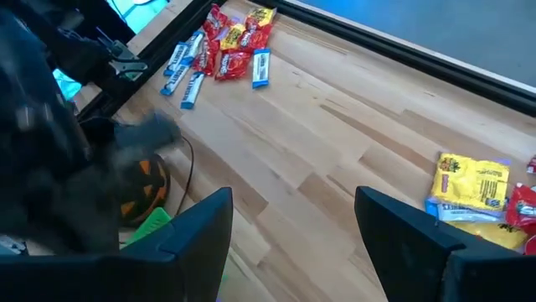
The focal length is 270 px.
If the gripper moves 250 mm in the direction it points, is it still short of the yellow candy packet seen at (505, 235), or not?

no

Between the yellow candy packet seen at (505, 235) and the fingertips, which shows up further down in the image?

the yellow candy packet seen at (505, 235)

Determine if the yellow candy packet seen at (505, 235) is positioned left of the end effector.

no

